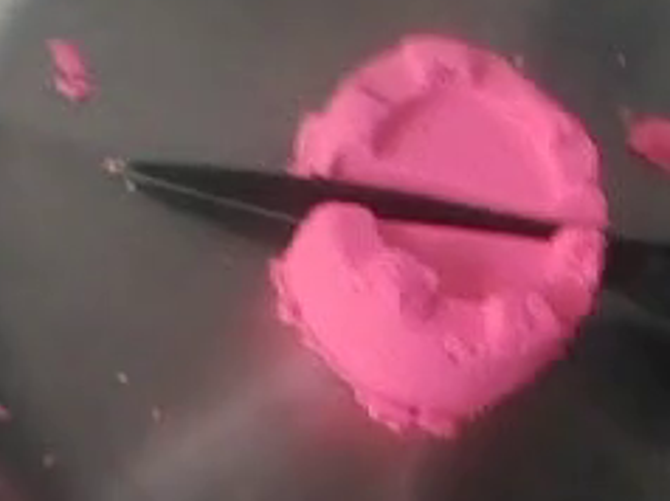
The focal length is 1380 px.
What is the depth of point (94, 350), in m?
0.289
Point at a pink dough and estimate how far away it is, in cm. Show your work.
Position in the image: (440, 322)
Endpoints: (317, 351), (560, 108)
Apparent size = √((560 − 317)² + (351 − 108)²) = 344 px
Real size ≈ 7.1 cm
Depth = focal length × real size ÷ apparent size = 1380 × 7.1 ÷ 344 = 28.5 cm
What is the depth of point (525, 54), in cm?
34.4
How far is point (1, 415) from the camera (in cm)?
27.8
